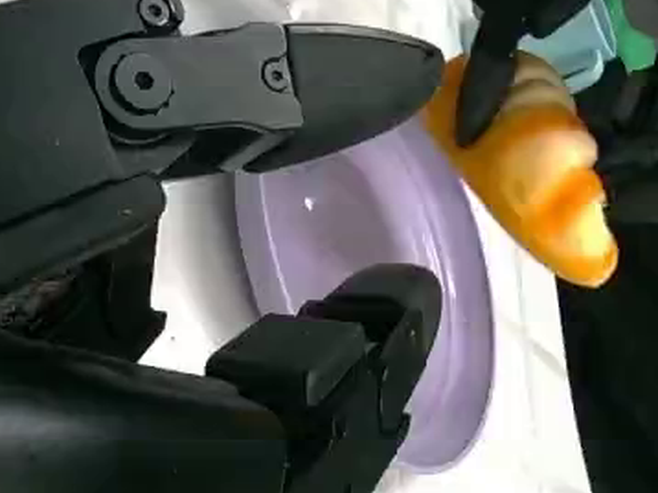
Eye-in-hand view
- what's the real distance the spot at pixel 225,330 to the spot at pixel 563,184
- 134 millimeters
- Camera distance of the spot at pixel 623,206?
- 287 millimeters
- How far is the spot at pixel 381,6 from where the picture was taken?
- 440 millimeters
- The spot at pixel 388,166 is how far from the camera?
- 384 millimeters
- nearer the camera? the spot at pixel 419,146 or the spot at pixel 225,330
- The spot at pixel 225,330
